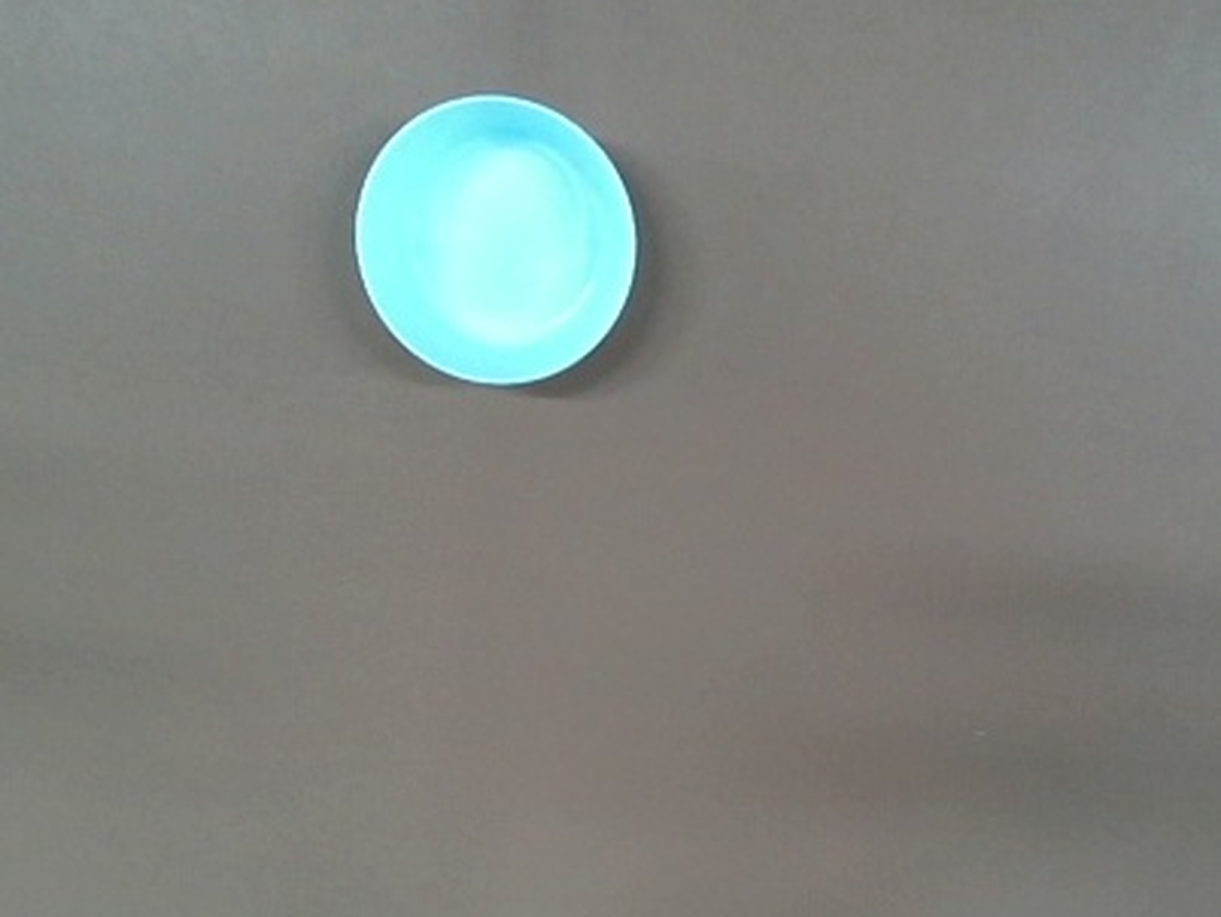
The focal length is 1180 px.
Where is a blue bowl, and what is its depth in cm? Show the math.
Location: (493, 217)
Edge pixels: (495, 95), (495, 384)
Span in the image = 384 - 95 = 289 px
Real span ~ 12.3 cm
Depth = focal length * real span / span in the image = 1180 * 12.3 / 289 = 50.2 cm
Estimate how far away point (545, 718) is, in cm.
60.3
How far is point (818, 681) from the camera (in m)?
0.599
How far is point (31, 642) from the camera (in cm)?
58.8
